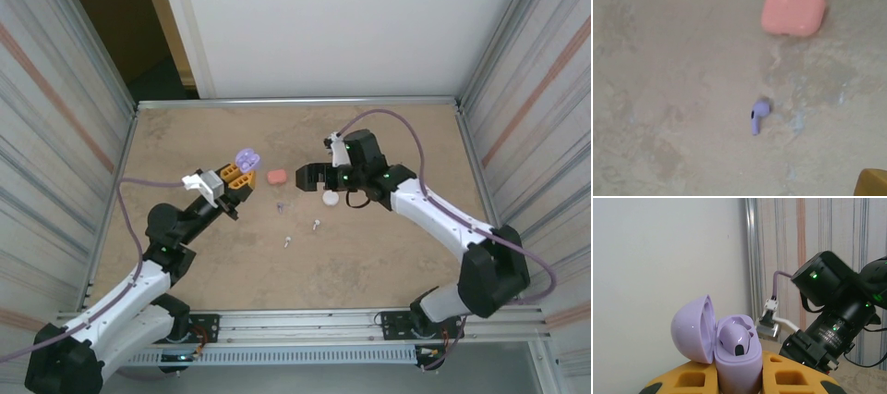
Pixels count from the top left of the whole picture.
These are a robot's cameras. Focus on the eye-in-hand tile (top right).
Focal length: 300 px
Looking at the image, does the loose purple earbud at <758, 115> sit to the right of the end effector?
Yes
Right or left: which way to slide the gripper toward the closed coral case at <794, 12>?
right
Moving forward 30 cm along where it's aimed, does the hand stay short of the loose purple earbud at <758, 115>?
No
